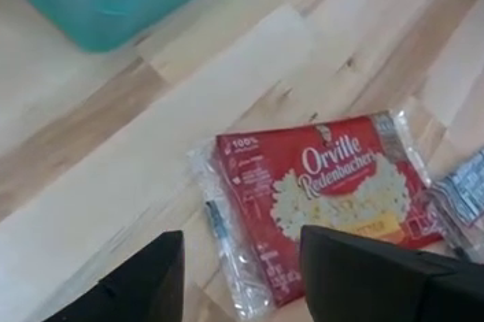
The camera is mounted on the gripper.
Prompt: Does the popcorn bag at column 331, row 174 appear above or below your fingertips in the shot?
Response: In the shot, the popcorn bag at column 331, row 174 is above the fingertips.

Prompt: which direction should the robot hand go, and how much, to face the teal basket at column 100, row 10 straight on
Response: About 2.6 inches left and 2.2 inches up.

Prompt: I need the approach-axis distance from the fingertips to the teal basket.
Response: Roughly 6.4 inches.

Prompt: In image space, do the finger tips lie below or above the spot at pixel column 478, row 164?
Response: The finger tips appear below the spot at pixel column 478, row 164 in the camera image.

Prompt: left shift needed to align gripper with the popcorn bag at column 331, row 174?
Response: No

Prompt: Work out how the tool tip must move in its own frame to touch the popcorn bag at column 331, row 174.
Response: You'd move 3.0 inches right, 1.8 inches down and 7.0 inches forward.

